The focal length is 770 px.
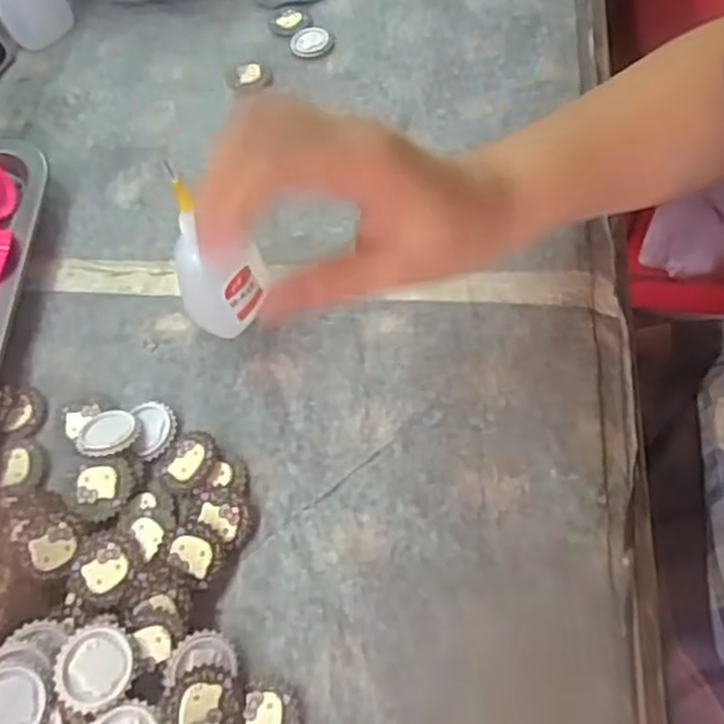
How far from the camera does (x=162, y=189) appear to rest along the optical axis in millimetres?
443

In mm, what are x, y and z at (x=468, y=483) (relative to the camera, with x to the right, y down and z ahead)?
(47, 49, 351)

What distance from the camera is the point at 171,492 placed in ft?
1.192

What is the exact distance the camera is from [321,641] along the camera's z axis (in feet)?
1.097

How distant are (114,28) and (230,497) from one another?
0.355 m

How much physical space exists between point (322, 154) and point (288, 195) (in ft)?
0.059

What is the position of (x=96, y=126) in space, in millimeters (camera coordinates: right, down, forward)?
(-170, -152, 472)

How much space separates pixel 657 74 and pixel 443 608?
0.876 ft

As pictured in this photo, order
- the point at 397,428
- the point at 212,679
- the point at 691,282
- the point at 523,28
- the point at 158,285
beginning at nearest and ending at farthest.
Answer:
the point at 212,679, the point at 397,428, the point at 158,285, the point at 523,28, the point at 691,282

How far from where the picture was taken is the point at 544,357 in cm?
37.3

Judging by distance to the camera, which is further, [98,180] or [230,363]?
[98,180]

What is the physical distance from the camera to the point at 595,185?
0.341m

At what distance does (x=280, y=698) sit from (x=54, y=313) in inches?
8.77

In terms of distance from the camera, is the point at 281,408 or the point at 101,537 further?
the point at 281,408

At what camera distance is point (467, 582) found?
1.103ft

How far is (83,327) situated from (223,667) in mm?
184

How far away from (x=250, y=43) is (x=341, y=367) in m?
0.248

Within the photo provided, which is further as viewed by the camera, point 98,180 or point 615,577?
point 98,180

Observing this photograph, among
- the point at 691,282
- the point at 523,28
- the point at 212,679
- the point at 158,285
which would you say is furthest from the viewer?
the point at 691,282

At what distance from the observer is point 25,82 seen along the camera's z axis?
19.58 inches

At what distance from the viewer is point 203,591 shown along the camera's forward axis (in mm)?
344

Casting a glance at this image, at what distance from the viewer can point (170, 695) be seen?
315 mm

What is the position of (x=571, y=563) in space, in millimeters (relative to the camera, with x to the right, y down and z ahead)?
(85, 77, 331)
